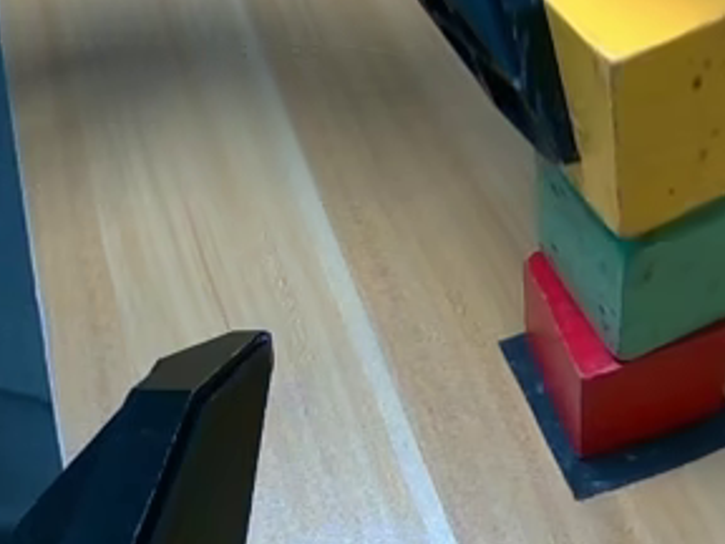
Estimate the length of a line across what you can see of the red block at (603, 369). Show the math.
Physical size: about 5.2 cm
Edges: (526, 342), (718, 411)
Size in pixels = sqrt((718 - 526)^2 + (411 - 342)^2) = 204 px
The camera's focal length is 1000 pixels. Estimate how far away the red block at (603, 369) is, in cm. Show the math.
Distance from the camera = focal length * physical size / size in pixels = 1000 * 5.2 / 204 = 25.5 cm
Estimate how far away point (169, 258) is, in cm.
30.4
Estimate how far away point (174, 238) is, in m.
0.309
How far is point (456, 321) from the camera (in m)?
0.284
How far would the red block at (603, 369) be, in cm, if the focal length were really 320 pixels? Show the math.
Distance from the camera = focal length * physical size / size in pixels = 320 * 5.2 / 204 = 8.2 cm
